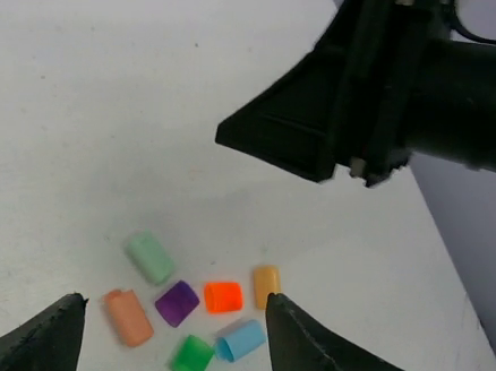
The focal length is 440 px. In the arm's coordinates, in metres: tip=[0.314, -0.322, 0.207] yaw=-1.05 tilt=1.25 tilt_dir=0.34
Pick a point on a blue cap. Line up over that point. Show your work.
Blue cap: pixel (238, 342)
Going straight down, the gripper lands at: (59, 353)
Error right in the image ~ 0.143 m
Error up in the image ~ 0.014 m
Image right, in the arm's axes = (cos(yaw), sin(yaw)) = (cos(-1.05), sin(-1.05)) = (0.498, -0.867)
Image up, in the arm's axes = (-sin(yaw), cos(yaw)) = (0.867, 0.498)
Move = error right * image right + error up * image up = 0.143 * (0.498, -0.867) + 0.014 * (0.867, 0.498) = (0.083, -0.117) m
Goal = tip + move = (0.314, -0.322) + (0.083, -0.117) = (0.397, -0.439) m
Length of the move = sqrt(0.083**2 + (-0.117)**2) = 0.143 m
Already lined up (within 0.02 m)? 0.143 >= 0.02, so no
